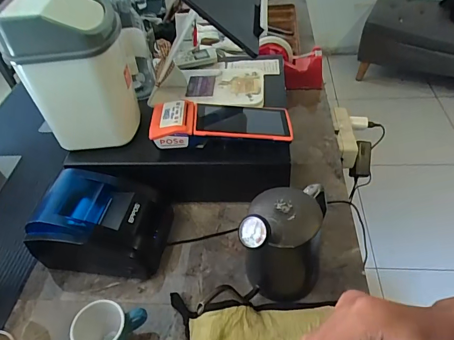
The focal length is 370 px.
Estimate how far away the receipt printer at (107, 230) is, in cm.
55.0
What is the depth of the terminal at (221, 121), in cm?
58.8
